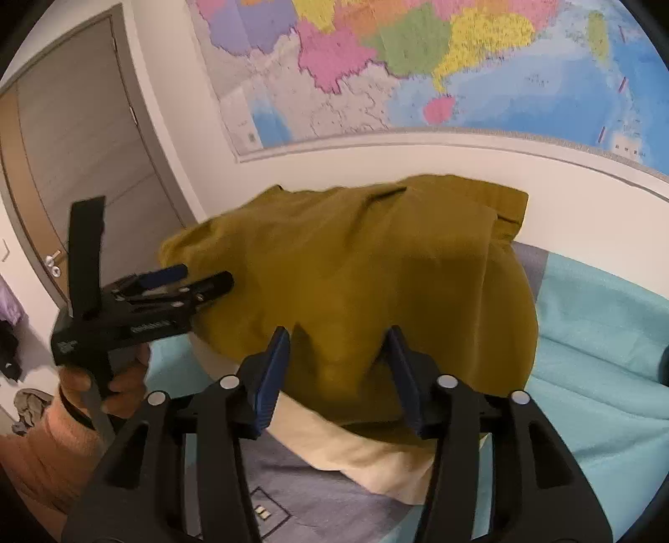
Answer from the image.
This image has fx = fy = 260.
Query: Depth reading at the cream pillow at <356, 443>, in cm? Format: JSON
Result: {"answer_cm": 12.6}
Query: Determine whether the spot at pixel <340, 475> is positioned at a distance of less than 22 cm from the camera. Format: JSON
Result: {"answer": true}
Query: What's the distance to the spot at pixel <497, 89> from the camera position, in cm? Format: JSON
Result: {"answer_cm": 13.4}
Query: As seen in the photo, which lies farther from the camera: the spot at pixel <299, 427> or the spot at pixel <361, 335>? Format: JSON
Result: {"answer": "spot at pixel <299, 427>"}
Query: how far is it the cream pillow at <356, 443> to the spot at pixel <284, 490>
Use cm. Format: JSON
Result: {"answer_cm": 9.0}
